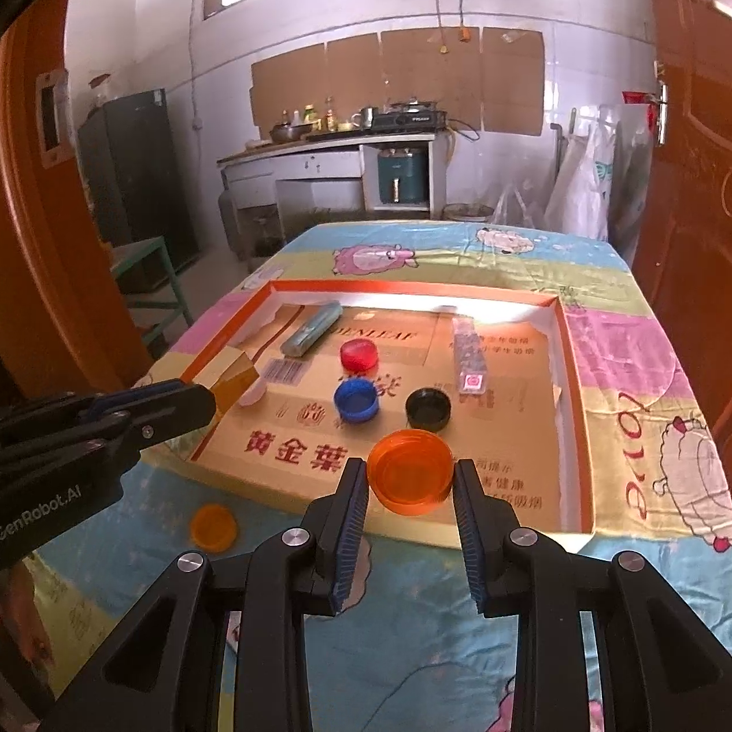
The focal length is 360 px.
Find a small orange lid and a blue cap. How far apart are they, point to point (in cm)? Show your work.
Small orange lid: pixel (212, 527), depth ≈ 17.8 cm
Blue cap: pixel (357, 396), depth ≈ 24.3 cm
Gap across the image ≈ 11.4 cm
Depth gap = 24.3 − 17.8 = 6.5 cm
Straight-line distance = √(gap across the image² + depth gap²) = √(11.4² + 6.5²) = 13.1 cm
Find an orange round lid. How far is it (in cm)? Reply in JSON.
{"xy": [408, 466], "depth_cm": 12.1}
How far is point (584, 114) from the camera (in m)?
1.399
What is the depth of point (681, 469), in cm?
19.7
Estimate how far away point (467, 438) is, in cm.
23.0
